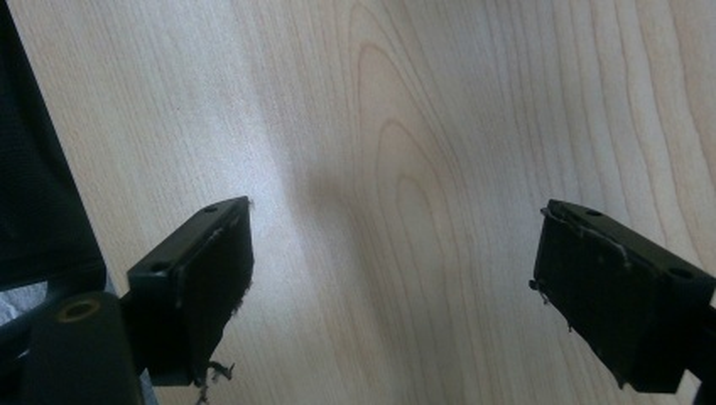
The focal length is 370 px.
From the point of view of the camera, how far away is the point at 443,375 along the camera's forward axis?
15.6 centimetres

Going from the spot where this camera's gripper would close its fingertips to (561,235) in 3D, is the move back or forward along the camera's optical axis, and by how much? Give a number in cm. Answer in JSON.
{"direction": "back", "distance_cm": 2.5}

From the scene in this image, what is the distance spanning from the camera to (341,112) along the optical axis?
14.1cm

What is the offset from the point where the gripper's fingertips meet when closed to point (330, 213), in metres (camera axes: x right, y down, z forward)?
(-0.020, -0.002, 0.034)

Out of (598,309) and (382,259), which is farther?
(382,259)

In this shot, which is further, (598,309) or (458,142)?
(458,142)

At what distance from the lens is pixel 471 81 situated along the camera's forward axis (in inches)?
5.49

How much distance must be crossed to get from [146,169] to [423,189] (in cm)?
11.0

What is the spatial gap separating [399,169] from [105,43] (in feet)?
0.40

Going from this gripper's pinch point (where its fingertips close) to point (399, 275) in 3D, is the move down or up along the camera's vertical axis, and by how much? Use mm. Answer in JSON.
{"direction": "down", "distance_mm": 24}

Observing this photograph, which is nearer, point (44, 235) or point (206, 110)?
point (206, 110)

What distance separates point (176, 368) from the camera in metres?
0.07

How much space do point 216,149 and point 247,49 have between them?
0.04m

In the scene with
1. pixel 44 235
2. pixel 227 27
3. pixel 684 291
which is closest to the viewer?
pixel 684 291

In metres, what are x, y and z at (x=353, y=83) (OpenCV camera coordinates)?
(-0.001, -0.045, 0.140)

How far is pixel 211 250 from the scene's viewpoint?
7.6 cm

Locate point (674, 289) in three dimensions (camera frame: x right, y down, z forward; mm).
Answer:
(53, 15, 61)

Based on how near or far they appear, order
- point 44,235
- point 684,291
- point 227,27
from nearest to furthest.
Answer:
point 684,291 < point 227,27 < point 44,235

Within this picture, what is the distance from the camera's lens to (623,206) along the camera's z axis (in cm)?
14.6

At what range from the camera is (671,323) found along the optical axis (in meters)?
0.06

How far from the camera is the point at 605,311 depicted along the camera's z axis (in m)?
0.07

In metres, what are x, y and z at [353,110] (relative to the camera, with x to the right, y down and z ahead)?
(-0.001, -0.035, 0.141)

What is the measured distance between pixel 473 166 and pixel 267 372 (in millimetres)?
121

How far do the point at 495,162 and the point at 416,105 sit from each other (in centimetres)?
3.8

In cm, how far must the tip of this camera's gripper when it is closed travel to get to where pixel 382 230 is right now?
3.5

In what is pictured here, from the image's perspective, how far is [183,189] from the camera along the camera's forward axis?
0.14 m
